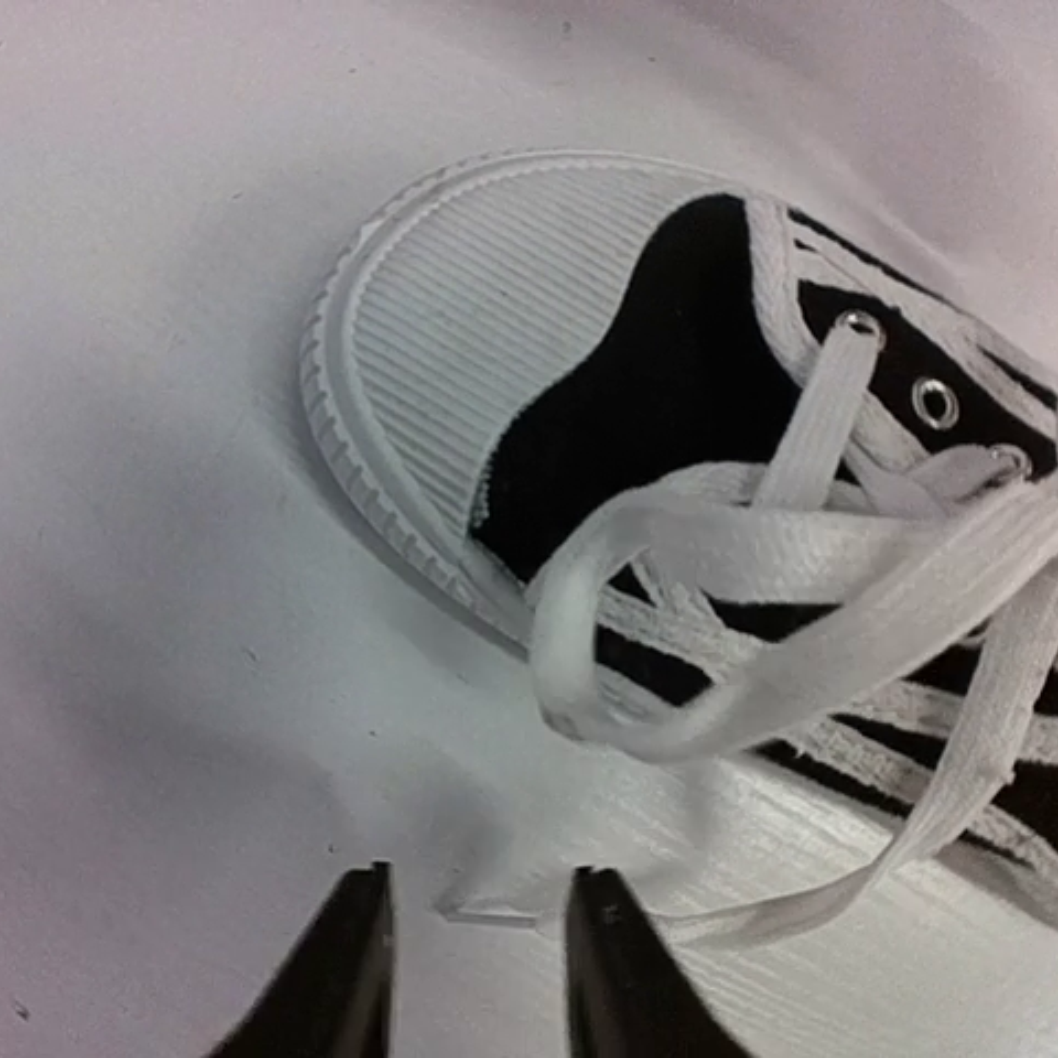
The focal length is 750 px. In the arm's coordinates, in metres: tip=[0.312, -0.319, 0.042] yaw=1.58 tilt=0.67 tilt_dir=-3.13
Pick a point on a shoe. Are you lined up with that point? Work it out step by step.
Shoe: pixel (776, 512)
Going straight down, the gripper lands at: (493, 834)
Error right in the image: about 0.036 m
Error up in the image: about 0.051 m
Image right, in the arm's axes = (cos(yaw), sin(yaw)) = (cos(1.58), sin(1.58)) = (-0.009, 1.000)
Image up, in the arm's axes = (-sin(yaw), cos(yaw)) = (-1.000, -0.009)
Move = error right * image right + error up * image up = 0.036 * (-0.009, 1.000) + 0.051 * (-1.000, -0.009) = (-0.051, 0.036) m
Goal = tip + move = (0.312, -0.319) + (-0.051, 0.036) = (0.261, -0.283) m
Distance to move = sqrt((-0.051)^2 + 0.036^2) = 0.062 m
Lined up (within 0.02 m)? 0.062 >= 0.02, so no
